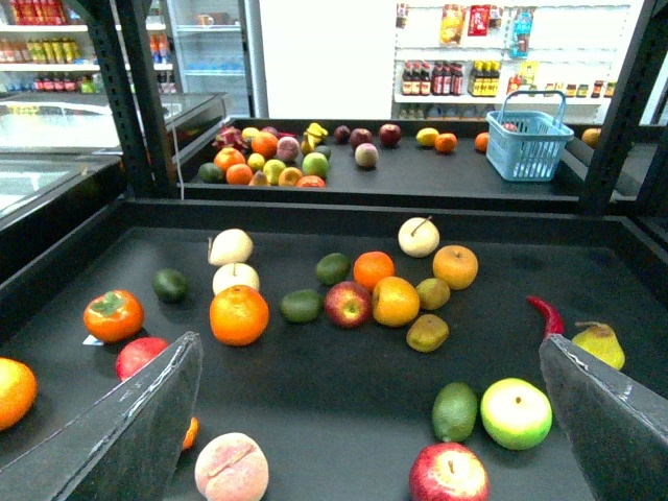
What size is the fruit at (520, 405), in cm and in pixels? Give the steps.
Actual size ~ 8.5 cm
Edges: (495, 441), (535, 387)
Apparent size = sqrt((535 - 495)**2 + (441 - 387)**2) = 67 px
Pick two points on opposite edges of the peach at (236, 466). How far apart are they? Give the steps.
Actual size ~ 7.6 cm
Edges: (195, 466), (267, 466)
Apparent size = 267 - 195 = 72 px
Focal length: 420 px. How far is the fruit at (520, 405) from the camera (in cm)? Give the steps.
Distance from the camera = focal length * actual size / apparent size = 420 * 8.5 / 67 = 53.3 cm
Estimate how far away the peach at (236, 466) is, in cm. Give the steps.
Distance from the camera = focal length * actual size / apparent size = 420 * 7.6 / 72 = 44.3 cm
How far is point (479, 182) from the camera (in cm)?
134.1
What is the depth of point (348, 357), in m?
0.66
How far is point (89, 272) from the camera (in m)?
0.86
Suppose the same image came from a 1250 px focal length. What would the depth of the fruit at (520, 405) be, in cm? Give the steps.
Distance from the camera = focal length * actual size / apparent size = 1250 * 8.5 / 67 = 158.6 cm
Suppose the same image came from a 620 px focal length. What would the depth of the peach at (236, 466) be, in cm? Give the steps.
Distance from the camera = focal length * actual size / apparent size = 620 * 7.6 / 72 = 65.4 cm
